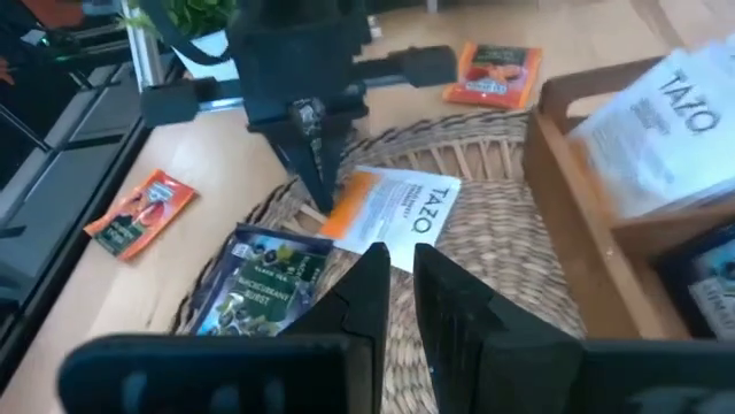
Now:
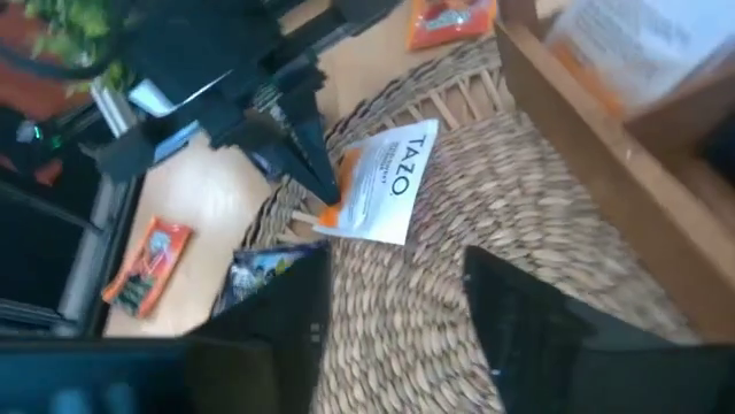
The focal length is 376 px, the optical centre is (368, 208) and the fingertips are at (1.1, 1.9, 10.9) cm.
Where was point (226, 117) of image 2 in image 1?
[269, 107]
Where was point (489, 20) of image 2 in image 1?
[522, 100]
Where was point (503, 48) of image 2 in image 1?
[531, 134]
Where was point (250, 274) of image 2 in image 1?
[250, 249]
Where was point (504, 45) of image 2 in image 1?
[533, 131]
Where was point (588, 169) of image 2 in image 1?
[570, 253]
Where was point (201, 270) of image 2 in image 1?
[198, 232]
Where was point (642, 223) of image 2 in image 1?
[602, 307]
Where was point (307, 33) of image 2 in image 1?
[368, 71]
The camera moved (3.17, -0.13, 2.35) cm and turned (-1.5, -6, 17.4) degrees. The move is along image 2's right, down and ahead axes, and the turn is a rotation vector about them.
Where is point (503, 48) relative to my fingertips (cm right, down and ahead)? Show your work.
Match in image 1: (531, 134)
Lens distortion: small
Without the rotation = (531, 134) rotated by (1.5, 6, -17.4) degrees = (547, 66)
Disparity in x = 547 − 503 = 44 px
Pixels from centre = 547 − 368 = 179 px
Depth = (focal length × move right − pixels from centre × move ahead) / disparity = (376 × 3.17 − 179 × 2.35) / 44 = (1191.92 − 420.65) / 44 = 771.27 / 44 = 17.5 cm
Right of the camera = (x − centre x) × depth / focal length = (503 − 368) × 17.5 / 376 = 6.3 cm
Down from the camera = (y − centre y) × depth / focal length = (48 − 208) × 17.5 / 376 = -7.4 cm
Offset = (right, down, depth) − fingertips = (6.3, -7.4, 17.5) − (1.1, 1.9, 10.9) = (5.2, -9.3, 6.6) cm
Is that point where the fingertips would close? no
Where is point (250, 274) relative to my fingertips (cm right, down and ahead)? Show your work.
Match in image 1: (250, 249)
Lens distortion: small
Without the rotation = (250, 249) rotated by (1.5, 6, -17.4) degrees = (307, 265)
Disparity in x = 307 − 250 = 57 px
Pixels from centre = 307 − 368 = -61 px
Depth = (focal length × move right − pixels from centre × move ahead) / disparity = (376 × 3.17 − (-61) × 2.35) / 57 = (1191.92 − (-143.35)) / 57 = 1335.27 / 57 = 23.4 cm
Right of the camera = (x − centre x) × depth / focal length = (250 − 368) × 23.4 / 376 = -7.3 cm
Down from the camera = (y − centre y) × depth / focal length = (274 − 208) × 23.4 / 376 = 4.1 cm
Offset = (right, down, depth) − fingertips = (-7.3, 4.1, 23.4) − (1.1, 1.9, 10.9) = (-8.4, 2.2, 12.5) cm
Is that point where the fingertips would close? no
